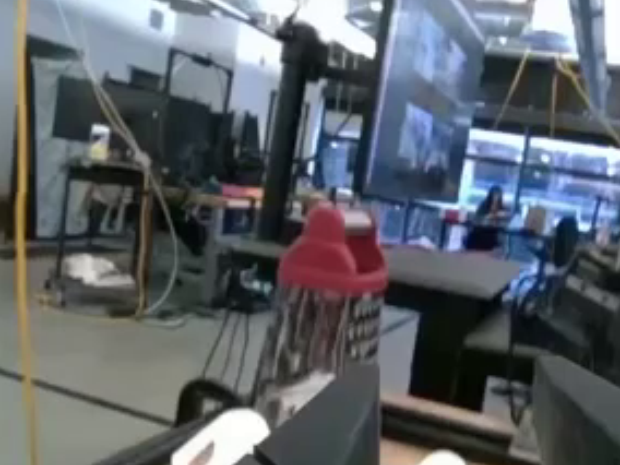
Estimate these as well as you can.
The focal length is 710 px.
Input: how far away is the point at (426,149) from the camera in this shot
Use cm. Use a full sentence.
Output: The distance from the camera to the point at (426,149) is 138.8cm.
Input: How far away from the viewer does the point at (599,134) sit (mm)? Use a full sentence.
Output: Relative to the camera, the point at (599,134) sits at a depth of 4719mm.
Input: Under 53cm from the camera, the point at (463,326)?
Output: nope
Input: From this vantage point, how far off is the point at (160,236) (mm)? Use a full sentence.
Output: In camera coordinates, the point at (160,236) has a depth of 5228mm.
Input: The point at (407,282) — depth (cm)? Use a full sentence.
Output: The distance from the camera to the point at (407,282) is 115.1cm.
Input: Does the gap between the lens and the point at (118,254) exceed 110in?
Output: yep
